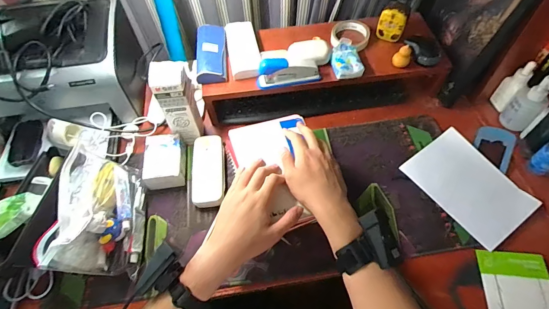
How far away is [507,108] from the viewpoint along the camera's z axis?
26.14 inches

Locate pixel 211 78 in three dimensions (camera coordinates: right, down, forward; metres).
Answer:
(-0.130, -0.155, 0.663)

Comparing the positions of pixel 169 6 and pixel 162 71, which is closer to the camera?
pixel 162 71

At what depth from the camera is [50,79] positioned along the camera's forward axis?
607 millimetres

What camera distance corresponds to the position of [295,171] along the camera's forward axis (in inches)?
20.47

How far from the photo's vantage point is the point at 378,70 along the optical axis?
67.1cm

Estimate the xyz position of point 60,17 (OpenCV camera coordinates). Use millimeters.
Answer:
(-415, -265, 624)

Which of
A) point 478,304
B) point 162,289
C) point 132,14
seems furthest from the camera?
point 132,14

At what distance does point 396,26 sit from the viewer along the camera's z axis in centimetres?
68.5

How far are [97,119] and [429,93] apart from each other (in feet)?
2.391

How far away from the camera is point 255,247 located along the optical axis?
470 millimetres

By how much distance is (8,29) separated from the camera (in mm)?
633

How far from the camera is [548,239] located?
55.5 cm

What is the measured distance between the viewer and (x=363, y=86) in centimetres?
73.1

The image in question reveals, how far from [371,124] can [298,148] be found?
9.88 inches

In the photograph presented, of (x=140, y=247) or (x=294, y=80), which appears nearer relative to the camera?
(x=140, y=247)

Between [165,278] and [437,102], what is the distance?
2.196ft

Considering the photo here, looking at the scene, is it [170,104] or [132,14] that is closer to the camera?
[170,104]

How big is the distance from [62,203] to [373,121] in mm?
614

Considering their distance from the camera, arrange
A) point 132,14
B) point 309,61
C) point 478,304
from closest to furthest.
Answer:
point 478,304, point 309,61, point 132,14

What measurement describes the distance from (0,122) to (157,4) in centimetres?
42.9

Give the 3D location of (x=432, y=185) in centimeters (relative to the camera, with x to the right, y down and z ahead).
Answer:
(30.8, 5.9, 62.9)

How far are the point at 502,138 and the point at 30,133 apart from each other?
100.1cm
